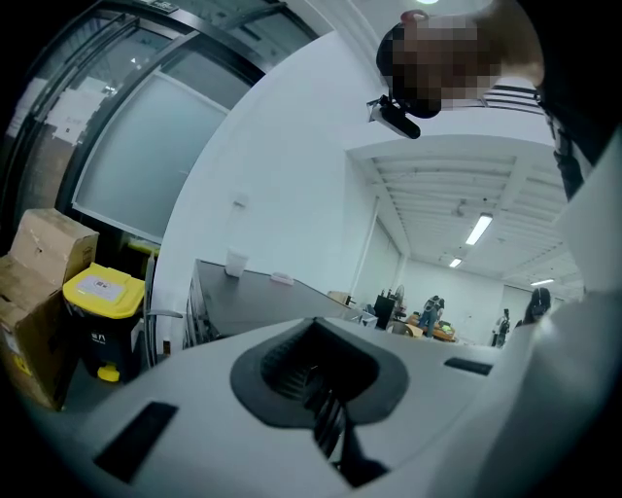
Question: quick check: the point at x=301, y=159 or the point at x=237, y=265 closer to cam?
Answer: point at x=237, y=265

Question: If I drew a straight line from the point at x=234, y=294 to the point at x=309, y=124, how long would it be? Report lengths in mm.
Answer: 1482

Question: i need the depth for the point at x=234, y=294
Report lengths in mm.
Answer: 348

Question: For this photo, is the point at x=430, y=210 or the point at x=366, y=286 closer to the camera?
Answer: point at x=430, y=210

